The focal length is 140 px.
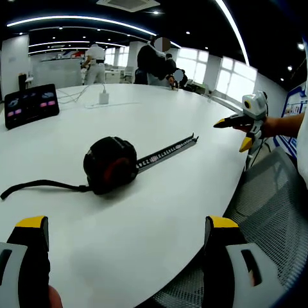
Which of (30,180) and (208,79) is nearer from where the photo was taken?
(30,180)

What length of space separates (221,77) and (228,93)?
63.6 centimetres

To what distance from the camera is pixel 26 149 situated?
0.229 meters

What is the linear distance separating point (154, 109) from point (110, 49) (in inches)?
289.20

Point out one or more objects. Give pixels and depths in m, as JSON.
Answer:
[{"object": "black case", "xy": [111, 164], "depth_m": 0.174}]

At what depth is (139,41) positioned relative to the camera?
4.681 metres

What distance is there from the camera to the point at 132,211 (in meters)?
0.197

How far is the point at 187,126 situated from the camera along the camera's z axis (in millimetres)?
551

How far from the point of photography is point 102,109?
518 mm

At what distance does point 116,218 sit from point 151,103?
65.9 cm

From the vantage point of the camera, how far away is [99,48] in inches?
81.17

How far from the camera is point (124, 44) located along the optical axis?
16.570ft

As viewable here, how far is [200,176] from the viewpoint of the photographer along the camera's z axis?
1.005 ft

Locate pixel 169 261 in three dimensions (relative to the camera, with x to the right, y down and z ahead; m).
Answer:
(0.029, 0.148, 0.145)

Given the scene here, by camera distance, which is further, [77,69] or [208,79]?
[208,79]

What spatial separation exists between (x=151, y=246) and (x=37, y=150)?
32.3 centimetres

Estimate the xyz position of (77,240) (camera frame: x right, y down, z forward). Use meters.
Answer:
(-0.096, 0.117, 0.132)

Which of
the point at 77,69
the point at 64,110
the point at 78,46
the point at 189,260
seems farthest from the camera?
the point at 78,46
